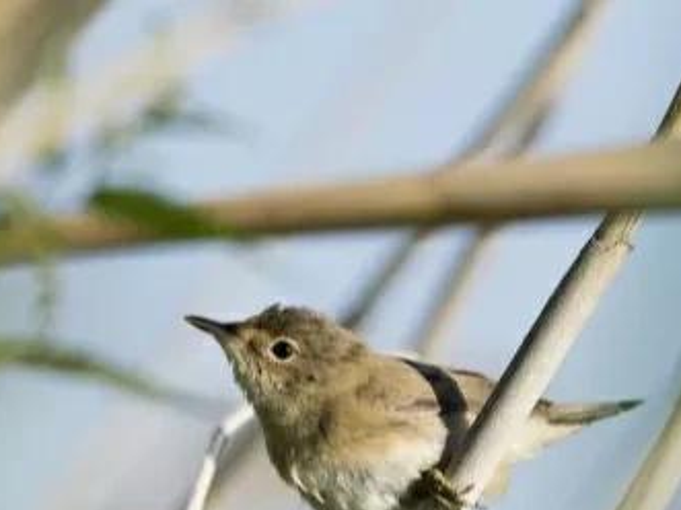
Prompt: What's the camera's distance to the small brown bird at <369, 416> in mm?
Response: ~673 millimetres

